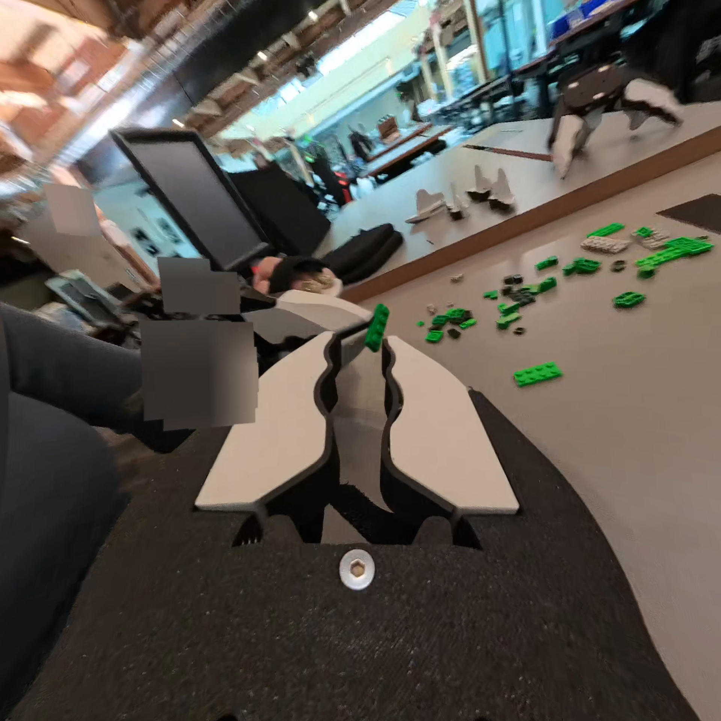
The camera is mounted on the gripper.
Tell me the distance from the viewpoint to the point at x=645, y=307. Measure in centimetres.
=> ~25.5 centimetres
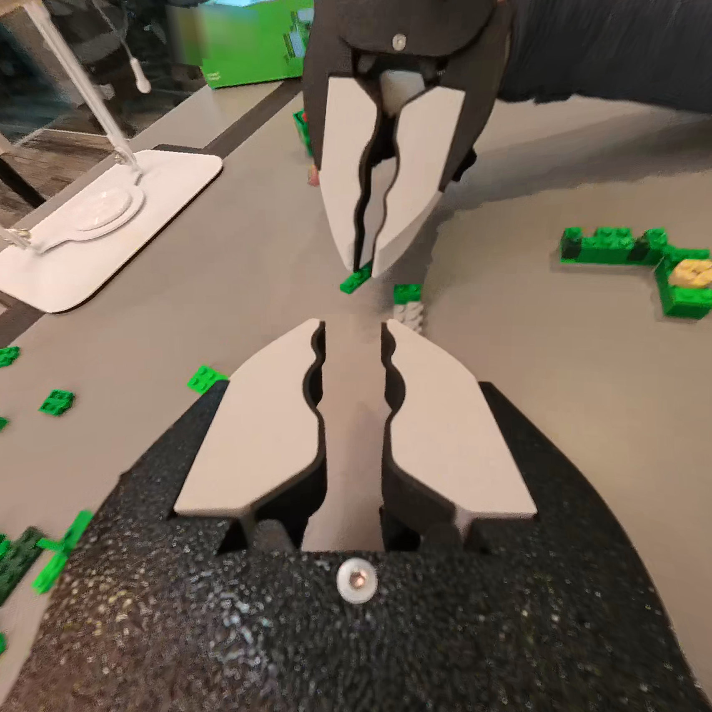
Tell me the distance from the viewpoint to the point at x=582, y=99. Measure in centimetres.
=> ~29.1 centimetres
